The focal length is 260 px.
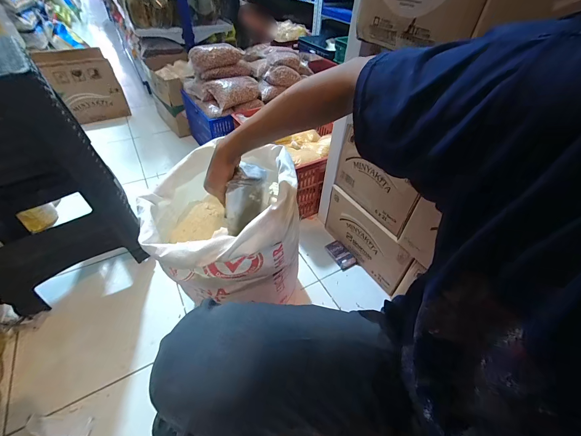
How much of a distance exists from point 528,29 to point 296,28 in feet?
7.866

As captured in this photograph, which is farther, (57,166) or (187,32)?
(187,32)

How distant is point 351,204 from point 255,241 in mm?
491

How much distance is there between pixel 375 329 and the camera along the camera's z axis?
14.86 inches

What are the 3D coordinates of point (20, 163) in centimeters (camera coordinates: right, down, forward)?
(-55.8, -11.3, 54.6)

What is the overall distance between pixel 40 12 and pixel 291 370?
2.821 meters

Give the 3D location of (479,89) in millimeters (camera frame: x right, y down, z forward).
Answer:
(153, -104, 214)

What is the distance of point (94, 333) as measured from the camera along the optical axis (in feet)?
2.274

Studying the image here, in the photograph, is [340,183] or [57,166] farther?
[340,183]

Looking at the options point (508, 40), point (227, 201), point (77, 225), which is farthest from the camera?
point (77, 225)

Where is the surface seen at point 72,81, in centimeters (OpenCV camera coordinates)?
(-110.3, -68.8, 133.7)

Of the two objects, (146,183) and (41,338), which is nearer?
(41,338)

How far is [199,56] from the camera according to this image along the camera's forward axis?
110.4 cm

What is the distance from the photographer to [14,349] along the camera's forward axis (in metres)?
0.670

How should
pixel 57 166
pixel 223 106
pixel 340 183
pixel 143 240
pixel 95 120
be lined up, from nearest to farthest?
pixel 143 240 < pixel 57 166 < pixel 340 183 < pixel 223 106 < pixel 95 120

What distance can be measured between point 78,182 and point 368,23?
73.8 centimetres

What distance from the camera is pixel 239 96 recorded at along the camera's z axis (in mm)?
1107

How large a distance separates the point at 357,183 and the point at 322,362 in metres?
0.606

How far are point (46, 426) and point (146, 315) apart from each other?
0.875 feet

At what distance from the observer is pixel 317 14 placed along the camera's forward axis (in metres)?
1.975

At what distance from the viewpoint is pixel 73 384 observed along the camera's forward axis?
2.036ft

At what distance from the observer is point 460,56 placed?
0.250 m

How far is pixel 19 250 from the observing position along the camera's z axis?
0.602 meters
